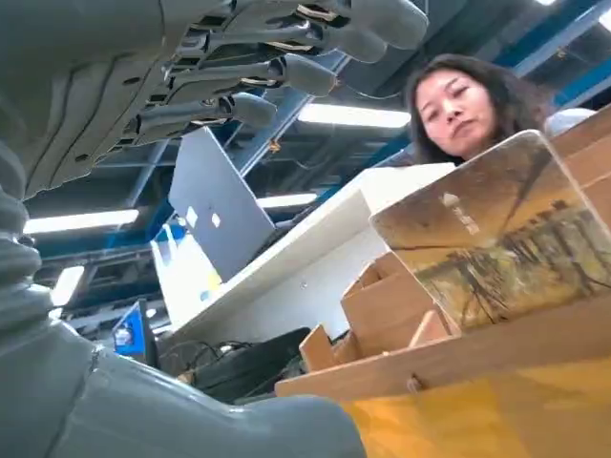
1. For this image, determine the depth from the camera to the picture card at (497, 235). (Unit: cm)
Close to 10.6 cm.
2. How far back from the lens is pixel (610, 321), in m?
Depth: 0.099 m.
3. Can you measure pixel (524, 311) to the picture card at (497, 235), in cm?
~2.7 cm
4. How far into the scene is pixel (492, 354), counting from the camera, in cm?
12.2 cm or so.
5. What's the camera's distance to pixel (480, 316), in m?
Estimated at 0.123 m.
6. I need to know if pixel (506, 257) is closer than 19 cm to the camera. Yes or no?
Yes.
